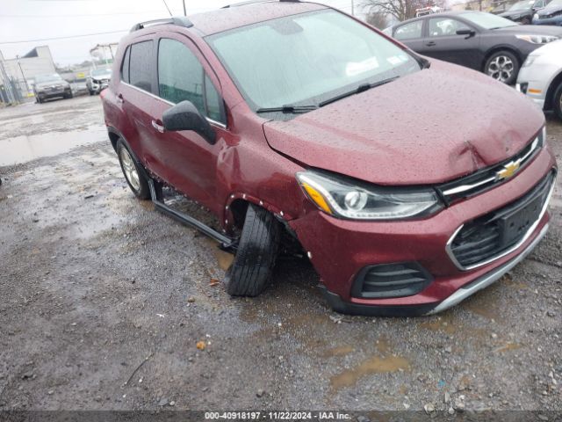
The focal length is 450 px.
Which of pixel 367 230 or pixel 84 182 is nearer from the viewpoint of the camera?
pixel 367 230

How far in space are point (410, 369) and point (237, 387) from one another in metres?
0.90

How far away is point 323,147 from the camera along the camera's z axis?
7.61 feet

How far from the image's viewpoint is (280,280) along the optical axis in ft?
10.4

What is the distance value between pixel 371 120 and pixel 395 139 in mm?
257

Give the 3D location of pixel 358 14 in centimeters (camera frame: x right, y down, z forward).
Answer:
(733, -1851, 4203)

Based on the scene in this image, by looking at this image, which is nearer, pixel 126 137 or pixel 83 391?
pixel 83 391

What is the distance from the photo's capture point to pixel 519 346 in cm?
231

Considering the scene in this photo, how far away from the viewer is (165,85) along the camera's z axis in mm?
3664

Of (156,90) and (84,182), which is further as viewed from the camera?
(84,182)

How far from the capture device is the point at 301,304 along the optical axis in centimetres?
290

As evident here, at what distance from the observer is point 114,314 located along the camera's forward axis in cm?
317

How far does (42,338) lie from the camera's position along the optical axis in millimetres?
3021

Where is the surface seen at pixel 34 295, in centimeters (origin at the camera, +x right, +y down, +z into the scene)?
(-198, 68, 358)

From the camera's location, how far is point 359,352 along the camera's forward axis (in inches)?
96.4

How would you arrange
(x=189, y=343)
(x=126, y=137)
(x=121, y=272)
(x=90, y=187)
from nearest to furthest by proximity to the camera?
(x=189, y=343) < (x=121, y=272) < (x=126, y=137) < (x=90, y=187)

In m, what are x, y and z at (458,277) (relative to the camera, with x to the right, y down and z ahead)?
(0.90, 0.34, 2.26)

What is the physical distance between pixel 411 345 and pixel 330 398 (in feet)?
1.83

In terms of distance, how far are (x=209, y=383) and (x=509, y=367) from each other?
5.04ft

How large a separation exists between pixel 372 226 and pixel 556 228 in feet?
6.45

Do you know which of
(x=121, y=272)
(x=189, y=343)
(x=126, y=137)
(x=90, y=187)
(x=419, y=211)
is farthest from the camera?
(x=90, y=187)

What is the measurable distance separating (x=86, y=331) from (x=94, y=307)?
1.00 ft

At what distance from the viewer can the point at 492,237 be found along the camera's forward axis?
7.52 ft
